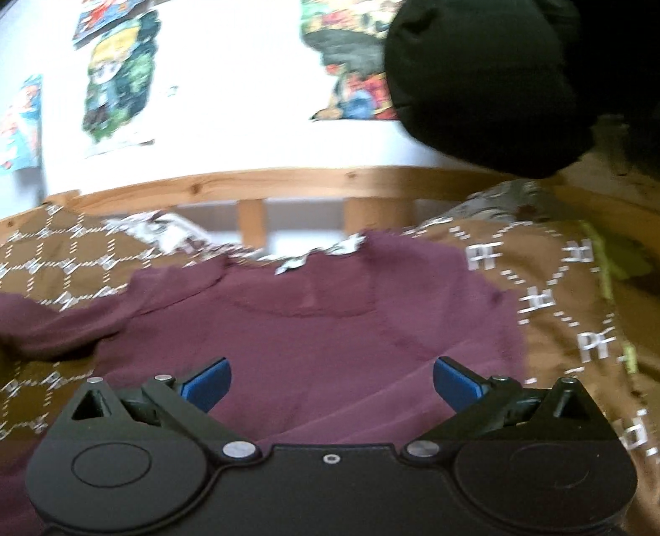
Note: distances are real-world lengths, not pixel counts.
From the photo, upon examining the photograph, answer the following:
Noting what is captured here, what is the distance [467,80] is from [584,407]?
260 millimetres

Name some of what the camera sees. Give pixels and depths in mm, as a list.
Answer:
- bed rail [286,178]: 502 mm
- maroon garment [308,325]: 276 mm
- bedspread [580,312]: 192 mm

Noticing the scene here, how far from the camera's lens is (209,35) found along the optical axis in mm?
486

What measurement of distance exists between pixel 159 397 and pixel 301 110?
21.97 inches

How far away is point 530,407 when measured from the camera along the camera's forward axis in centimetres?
7.2

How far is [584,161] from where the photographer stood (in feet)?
1.17

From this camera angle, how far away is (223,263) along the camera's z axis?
0.40 m

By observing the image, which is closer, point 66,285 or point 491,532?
point 491,532

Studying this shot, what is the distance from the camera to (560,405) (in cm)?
6.4

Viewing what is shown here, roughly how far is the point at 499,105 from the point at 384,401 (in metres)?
0.26

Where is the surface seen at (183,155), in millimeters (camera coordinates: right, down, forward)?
(-299, -233, 565)

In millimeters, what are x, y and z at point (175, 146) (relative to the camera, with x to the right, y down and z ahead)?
(-319, -255, 561)

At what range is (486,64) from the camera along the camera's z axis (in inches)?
7.81

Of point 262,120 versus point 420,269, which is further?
point 262,120

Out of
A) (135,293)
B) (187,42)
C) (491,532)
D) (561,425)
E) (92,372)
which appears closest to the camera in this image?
(491,532)

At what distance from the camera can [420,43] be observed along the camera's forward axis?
0.746ft

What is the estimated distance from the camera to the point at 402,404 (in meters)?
0.17

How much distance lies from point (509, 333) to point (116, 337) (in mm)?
383
